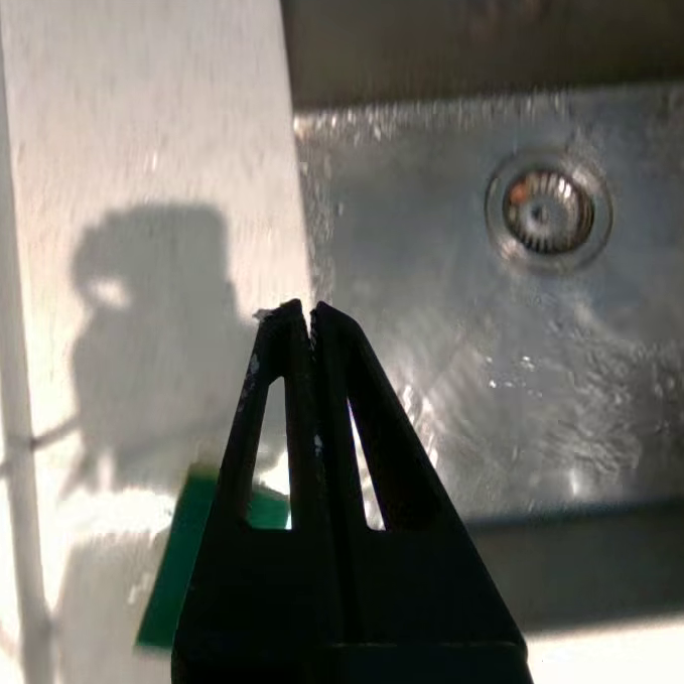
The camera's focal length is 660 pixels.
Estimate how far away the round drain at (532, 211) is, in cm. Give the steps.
Physical span ≈ 11.9 cm
Opposite edges: (487, 211), (609, 211)
Span in pixels = 609 - 487 = 122 px
Depth = focal length · physical span / span in pixels = 660 · 11.9 / 122 = 64.4 cm
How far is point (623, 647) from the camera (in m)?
0.346
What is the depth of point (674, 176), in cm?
61.5
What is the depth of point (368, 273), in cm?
60.0
